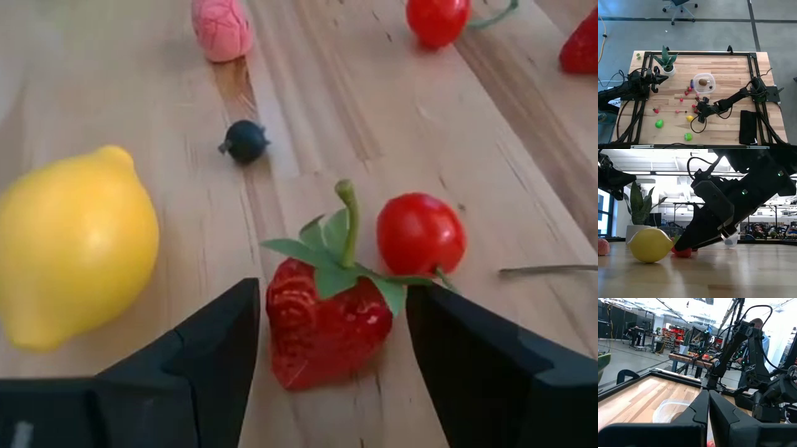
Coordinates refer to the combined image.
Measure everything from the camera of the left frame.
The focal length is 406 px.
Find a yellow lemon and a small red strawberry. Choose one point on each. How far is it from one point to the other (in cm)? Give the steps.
Yellow lemon: at (66, 244), depth ≈ 10.0 cm
Small red strawberry: at (324, 326), depth ≈ 9.8 cm
Difference in the image plane ≈ 6.7 cm
Depth difference = 10.0 − 9.8 = 0.2 cm
Total distance = √(difference in the image plane² + depth difference²) = √(6.7² + 0.2²) = 6.7 cm
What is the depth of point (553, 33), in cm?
16.8
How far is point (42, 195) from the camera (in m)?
0.103
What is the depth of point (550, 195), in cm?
12.9
